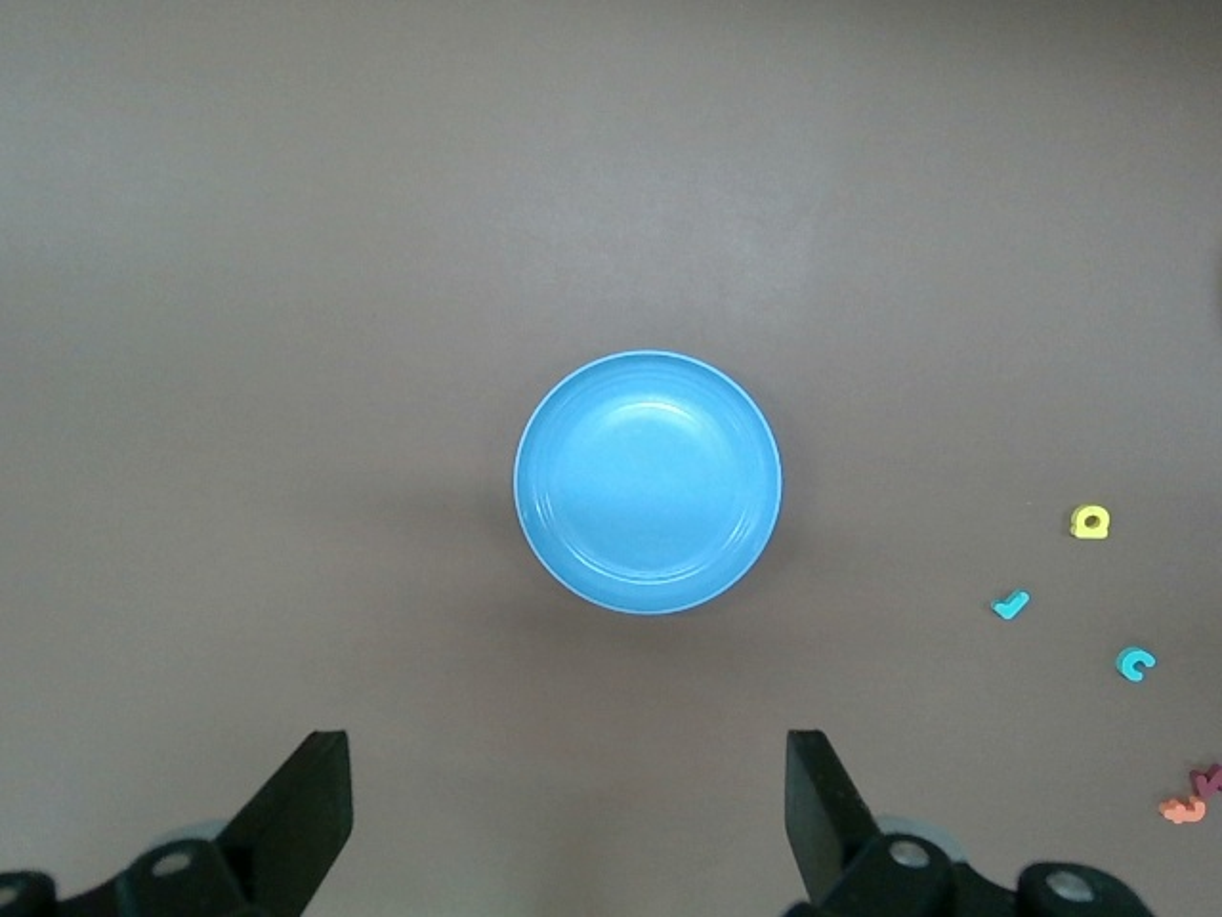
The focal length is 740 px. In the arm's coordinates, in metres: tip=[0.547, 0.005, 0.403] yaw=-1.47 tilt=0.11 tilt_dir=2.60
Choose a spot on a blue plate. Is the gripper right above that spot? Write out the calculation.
Blue plate: pixel (648, 484)
Where the gripper would land: (637, 456)
Offset right in the image ~ 0.008 m
Offset up in the image ~ -0.022 m
Image right, in the arm's axes = (cos(yaw), sin(yaw)) = (cos(-1.47), sin(-1.47)) = (0.101, -0.995)
Image up, in the arm's axes = (-sin(yaw), cos(yaw)) = (0.995, 0.101)
Move = offset right * image right + offset up * image up = 0.008 * (0.101, -0.995) + (-0.022) * (0.995, 0.101) = (-0.021, -0.010) m
Target = tip + move = (0.547, 0.005) + (-0.021, -0.010) = (0.526, -0.005) m
Length of the move = sqrt((-0.021)**2 + (-0.010)**2) = 0.023 m
Lined up (within 0.02 m)? 0.023 >= 0.02, so no
